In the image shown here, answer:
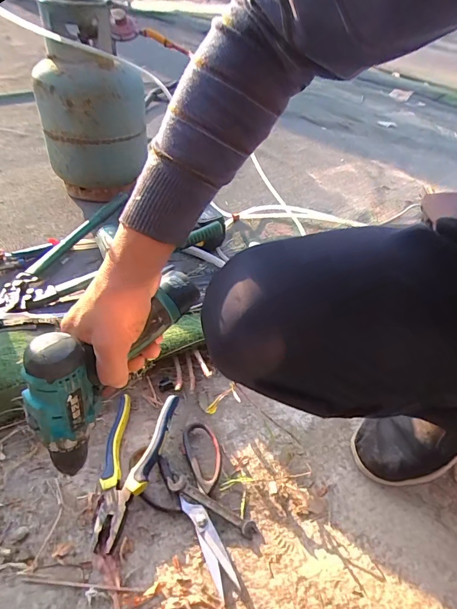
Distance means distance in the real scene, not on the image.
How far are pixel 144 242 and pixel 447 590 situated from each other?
20.05 inches

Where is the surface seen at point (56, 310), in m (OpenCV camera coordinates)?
(-0.295, 0.010, 0.641)

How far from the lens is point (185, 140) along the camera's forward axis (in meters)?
0.310

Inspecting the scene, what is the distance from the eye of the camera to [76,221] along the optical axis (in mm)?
908

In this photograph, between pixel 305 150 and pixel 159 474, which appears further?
pixel 305 150

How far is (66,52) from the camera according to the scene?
2.424 feet

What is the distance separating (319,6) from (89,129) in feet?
2.544

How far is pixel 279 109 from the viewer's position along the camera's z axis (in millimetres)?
330

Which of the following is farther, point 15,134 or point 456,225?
point 15,134

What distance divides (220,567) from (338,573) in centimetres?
13.6

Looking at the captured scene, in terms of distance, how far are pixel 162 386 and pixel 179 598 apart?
25.9 centimetres

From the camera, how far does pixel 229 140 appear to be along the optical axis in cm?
32.1

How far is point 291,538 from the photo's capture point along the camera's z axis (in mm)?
462

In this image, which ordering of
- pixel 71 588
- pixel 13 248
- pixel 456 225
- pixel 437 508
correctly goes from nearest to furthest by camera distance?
pixel 456 225
pixel 71 588
pixel 437 508
pixel 13 248

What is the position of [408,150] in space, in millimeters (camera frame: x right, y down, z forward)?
(748, -644, 1566)

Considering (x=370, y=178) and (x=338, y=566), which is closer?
(x=338, y=566)

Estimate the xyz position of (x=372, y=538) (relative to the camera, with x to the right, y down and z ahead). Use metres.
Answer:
(0.175, 0.284, 0.474)

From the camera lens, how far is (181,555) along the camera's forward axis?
43.7cm

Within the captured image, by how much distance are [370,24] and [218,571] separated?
517 mm

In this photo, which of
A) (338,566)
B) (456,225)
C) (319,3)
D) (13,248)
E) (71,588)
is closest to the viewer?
(319,3)

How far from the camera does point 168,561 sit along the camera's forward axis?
16.98 inches

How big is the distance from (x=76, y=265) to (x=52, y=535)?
489 mm

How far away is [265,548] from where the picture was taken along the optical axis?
0.452 meters
